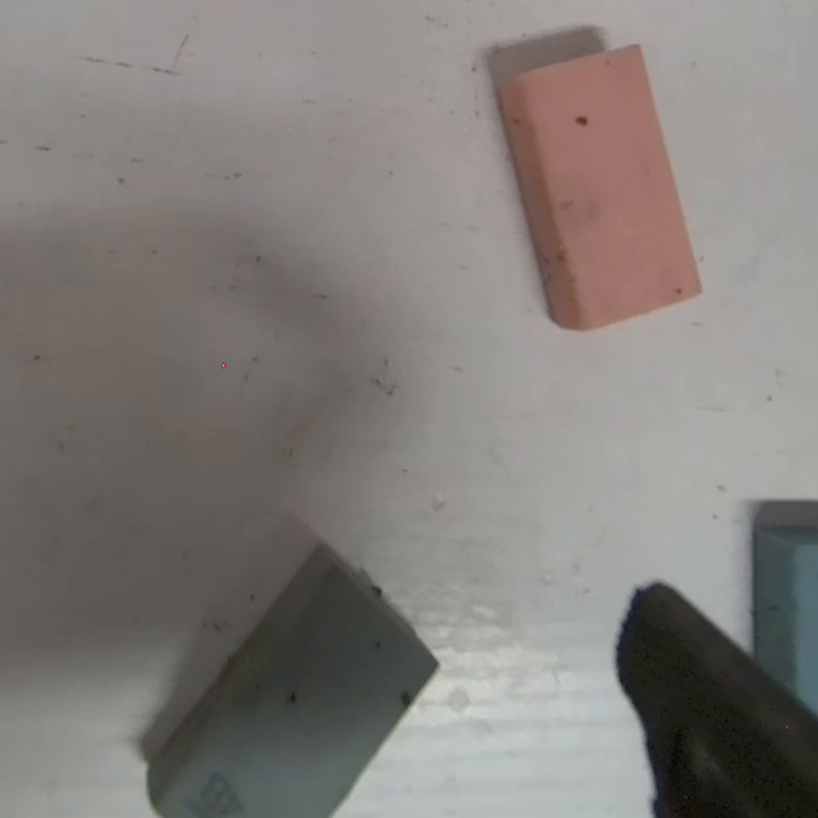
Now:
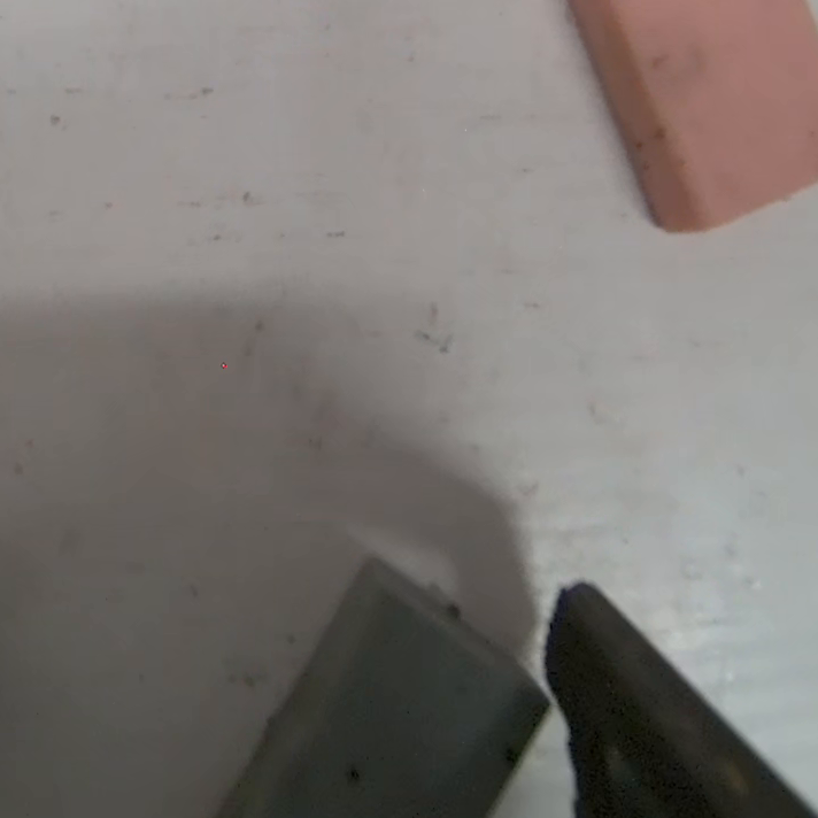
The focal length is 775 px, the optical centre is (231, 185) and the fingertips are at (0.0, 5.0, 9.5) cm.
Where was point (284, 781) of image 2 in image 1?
[239, 700]
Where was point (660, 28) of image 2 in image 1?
[570, 180]
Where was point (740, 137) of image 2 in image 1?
[616, 267]
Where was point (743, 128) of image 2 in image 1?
[619, 261]
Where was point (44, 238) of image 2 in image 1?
[101, 270]
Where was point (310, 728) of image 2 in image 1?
[262, 663]
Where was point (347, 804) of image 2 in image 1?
[285, 721]
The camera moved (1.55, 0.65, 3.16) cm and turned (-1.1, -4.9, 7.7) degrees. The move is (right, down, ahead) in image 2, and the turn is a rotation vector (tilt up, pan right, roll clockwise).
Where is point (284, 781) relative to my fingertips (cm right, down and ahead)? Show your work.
Match in image 1: (239, 700)
Lens distortion: small
Without the rotation = (239, 700) rotated by (1.1, 4.9, -7.7) degrees = (373, 673)
Disparity in y = 673 - 781 = -108 px
Pixels from centre = 673 - 185 = 488 px
Depth = (focal length * move down - pixels from centre * move ahead) / disparity = (775 * 0.65 - 488 * 3.16) / (-108) = (503.75 - 1542.08) / (-108) = -1038.33 / (-108) = 9.6 cm
Right of the camera ~ 0.7 cm
Down from the camera ~ 7.0 cm
Offset = (right, down, depth) - fingertips = (0.7, 7.0, 9.6) - (0.0, 5.0, 9.5) = (0.7, 2.0, 0.1) cm
Between the fingers? maybe
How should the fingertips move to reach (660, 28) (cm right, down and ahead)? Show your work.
Match in image 1: (570, 180)
Lens distortion: small, but non-square pixels can throw off triangulation
Depth ~ 9.7 cm
Right of the camera ~ 5.4 cm
Down from the camera ~ -1.8 cm
Offset = (right, down, depth) - fingertips = (5.4, -1.8, 9.7) - (0.0, 5.0, 9.5) = (5.4, -6.8, 0.2) cm
Between the fingers? no
